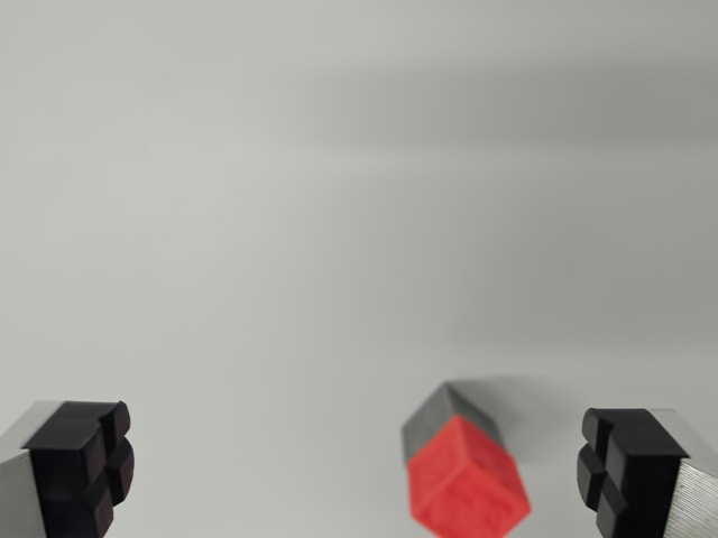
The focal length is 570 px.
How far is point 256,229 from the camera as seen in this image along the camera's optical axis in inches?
16.34

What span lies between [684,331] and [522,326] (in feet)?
0.395

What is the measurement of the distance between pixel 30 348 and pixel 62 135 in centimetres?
16.8

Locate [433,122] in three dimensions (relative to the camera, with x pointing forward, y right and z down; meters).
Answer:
(0.392, 0.046, -0.102)

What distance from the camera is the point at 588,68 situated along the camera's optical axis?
0.380 metres

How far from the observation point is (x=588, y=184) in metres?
0.400

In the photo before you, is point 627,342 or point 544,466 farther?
point 544,466

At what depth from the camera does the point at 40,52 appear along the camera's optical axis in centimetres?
38.6

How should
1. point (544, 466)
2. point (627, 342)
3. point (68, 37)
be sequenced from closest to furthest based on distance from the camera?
point (68, 37)
point (627, 342)
point (544, 466)

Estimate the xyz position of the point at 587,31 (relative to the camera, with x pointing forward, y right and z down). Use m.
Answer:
(0.374, 0.144, -0.156)

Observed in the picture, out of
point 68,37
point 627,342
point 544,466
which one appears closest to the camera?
point 68,37

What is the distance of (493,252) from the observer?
415mm

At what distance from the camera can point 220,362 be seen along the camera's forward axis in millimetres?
444

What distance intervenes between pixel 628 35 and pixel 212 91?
10.96 inches

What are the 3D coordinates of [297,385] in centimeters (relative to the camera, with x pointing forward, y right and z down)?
(44.8, -5.4, 9.0)

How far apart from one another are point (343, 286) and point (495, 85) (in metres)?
0.176

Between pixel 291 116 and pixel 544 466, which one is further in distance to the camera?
pixel 544 466

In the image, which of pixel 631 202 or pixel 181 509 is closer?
pixel 631 202

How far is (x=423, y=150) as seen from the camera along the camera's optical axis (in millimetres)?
397

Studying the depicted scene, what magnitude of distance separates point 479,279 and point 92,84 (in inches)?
11.95

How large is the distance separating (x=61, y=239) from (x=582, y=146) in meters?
0.380

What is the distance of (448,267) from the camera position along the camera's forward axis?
41.9 centimetres

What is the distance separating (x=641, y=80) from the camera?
0.381m
